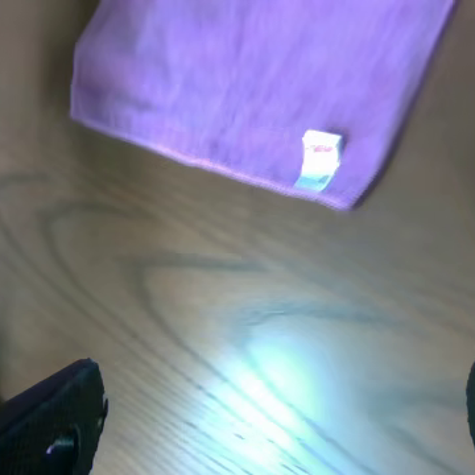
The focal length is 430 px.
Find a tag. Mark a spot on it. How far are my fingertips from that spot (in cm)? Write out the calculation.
Where the fingertips would meet: pixel (278, 392), depth ≈ 9.5 cm
Tag: pixel (319, 165), depth ≈ 25.9 cm
Ahead = object depth - fingertip depth = 25.9 - 9.5 = 16.4 cm
Right of the fingertips ≈ 2.4 cm
Down from the fingertips ≈ -7.7 cm
Straight-line distance = √(ahead² + right² + down²) = √(16.4² + 2.4² + (-7.7)²) = 18.3 cm
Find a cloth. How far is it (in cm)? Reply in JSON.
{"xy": [209, 78], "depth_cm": 30.4}
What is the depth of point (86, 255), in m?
0.334
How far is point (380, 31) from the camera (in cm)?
25.6
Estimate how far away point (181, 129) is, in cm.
30.5
